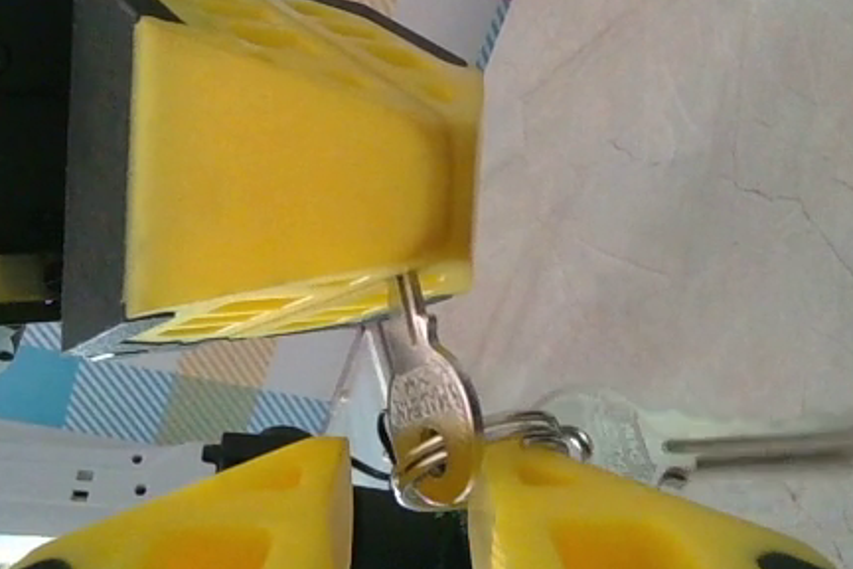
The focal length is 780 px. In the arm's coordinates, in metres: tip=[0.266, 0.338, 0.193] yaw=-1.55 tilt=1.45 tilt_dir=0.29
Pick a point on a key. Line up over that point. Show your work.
Key: at (427, 398)
Where the gripper would land: right of the picture
Offset right in the picture ≈ 0.014 m, after correcting for the viewing angle (in raw pixels, the point is left of the landing spot)
Offset up in the picture ≈ 0.002 m
Picture right, in the arm's axes = (cos(yaw), sin(yaw)) = (cos(-1.55), sin(-1.55)) = (0.021, -1.000)
Picture up, in the arm's axes = (-sin(yaw), cos(yaw)) = (1.000, 0.021)
Move = offset right × picture right + offset up × picture up = 0.014 × (0.021, -1.000) + 0.002 × (1.000, 0.021) = (0.002, -0.014) m
New position = tip + move = (0.266, 0.338) + (0.002, -0.014) = (0.268, 0.324) m
Distance to move = √(0.002² + (-0.014)²) = 0.014 m
Lined up before moving (within 0.02 m)? 0.014 < 0.02, so yes
